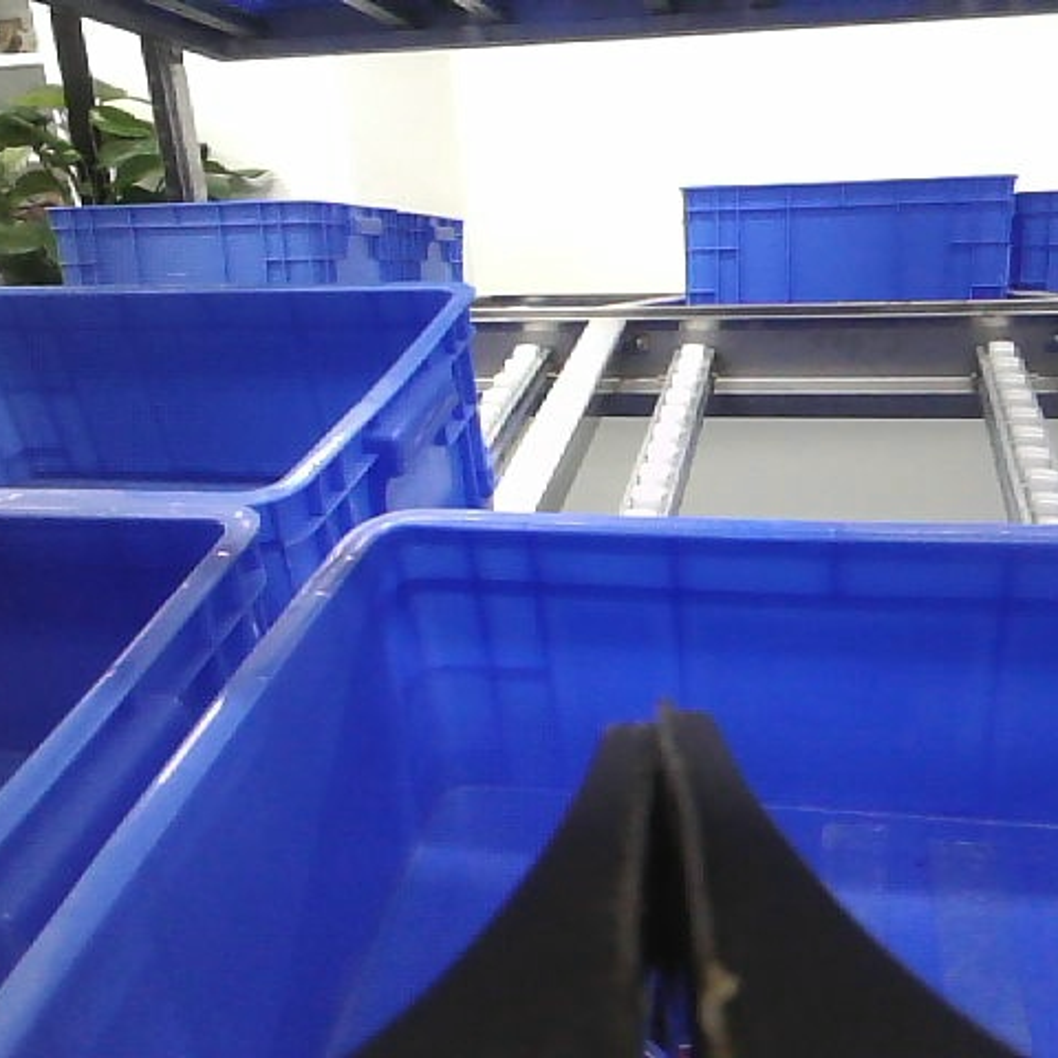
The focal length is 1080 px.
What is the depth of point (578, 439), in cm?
92.4
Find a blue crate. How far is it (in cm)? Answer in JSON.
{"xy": [876, 241], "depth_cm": 142.2}
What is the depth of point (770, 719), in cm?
50.8
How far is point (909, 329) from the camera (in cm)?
109.2
